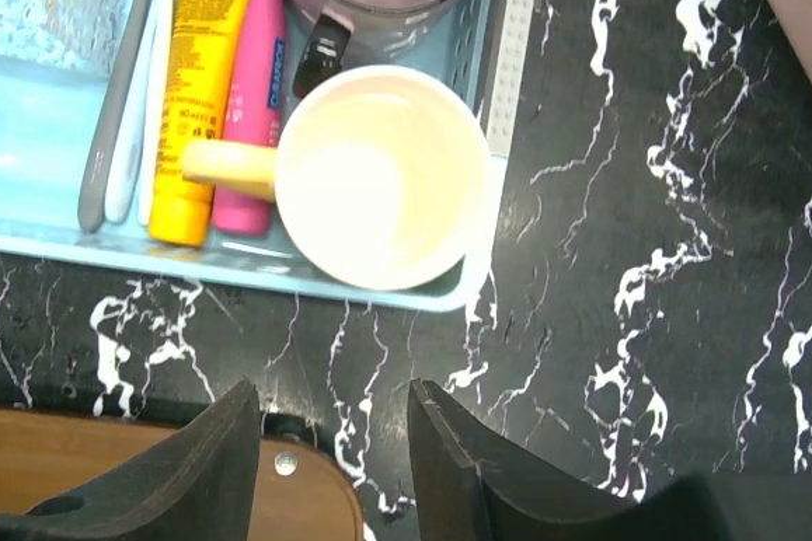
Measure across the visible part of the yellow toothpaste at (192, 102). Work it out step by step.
True size ≈ 3.0 cm
Edge pixels: (164, 97), (224, 108)
Size in the image = √((224 − 164)² + (108 − 97)²) = 61 px
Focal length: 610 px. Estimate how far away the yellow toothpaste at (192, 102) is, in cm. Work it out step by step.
Distance = focal length × true size ÷ size in the image = 610 × 3.0 ÷ 61 = 30.0 cm
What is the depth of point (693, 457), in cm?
35.4
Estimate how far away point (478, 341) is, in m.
0.340
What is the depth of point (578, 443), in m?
0.349
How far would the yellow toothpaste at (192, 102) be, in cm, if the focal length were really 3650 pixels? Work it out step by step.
Distance = focal length × true size ÷ size in the image = 3650 × 3.0 ÷ 61 = 179.5 cm
